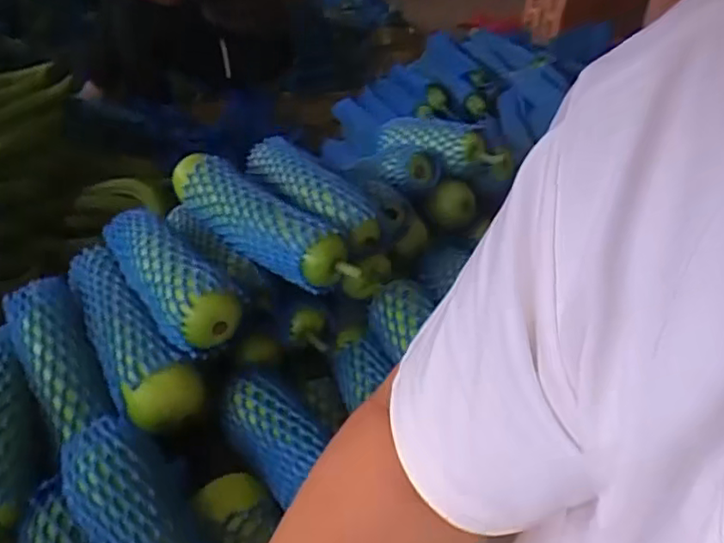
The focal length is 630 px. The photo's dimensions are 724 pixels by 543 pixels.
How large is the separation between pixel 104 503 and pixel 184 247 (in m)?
0.26

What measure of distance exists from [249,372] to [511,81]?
0.85 m

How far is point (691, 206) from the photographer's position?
165mm

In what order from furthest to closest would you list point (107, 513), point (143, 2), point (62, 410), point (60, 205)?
point (143, 2) → point (60, 205) → point (62, 410) → point (107, 513)

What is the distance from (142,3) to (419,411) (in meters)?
1.49

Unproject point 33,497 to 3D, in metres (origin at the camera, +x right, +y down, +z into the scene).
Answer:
(-0.272, 0.187, 0.521)

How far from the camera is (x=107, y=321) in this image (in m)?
0.61

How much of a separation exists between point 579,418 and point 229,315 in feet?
1.46

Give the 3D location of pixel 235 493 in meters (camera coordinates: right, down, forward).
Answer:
(-0.110, 0.193, 0.546)

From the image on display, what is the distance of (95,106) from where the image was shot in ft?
4.66

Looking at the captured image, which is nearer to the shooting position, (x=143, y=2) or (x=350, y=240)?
(x=350, y=240)

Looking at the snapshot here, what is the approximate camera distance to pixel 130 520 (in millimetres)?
471

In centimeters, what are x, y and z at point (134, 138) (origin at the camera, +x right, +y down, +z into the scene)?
(-53.2, -31.1, 147.3)

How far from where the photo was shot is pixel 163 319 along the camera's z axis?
59.2 centimetres

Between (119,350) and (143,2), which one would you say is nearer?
(119,350)

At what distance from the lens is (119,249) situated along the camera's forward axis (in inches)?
26.79

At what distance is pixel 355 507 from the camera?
0.937 ft

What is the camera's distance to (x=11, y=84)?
4.244ft

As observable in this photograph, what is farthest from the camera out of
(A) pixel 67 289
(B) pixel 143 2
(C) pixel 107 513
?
(B) pixel 143 2

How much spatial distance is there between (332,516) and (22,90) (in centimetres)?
133.5

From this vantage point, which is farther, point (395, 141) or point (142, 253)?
point (395, 141)

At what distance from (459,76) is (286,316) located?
0.77m

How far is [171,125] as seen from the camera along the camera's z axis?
1.54 meters
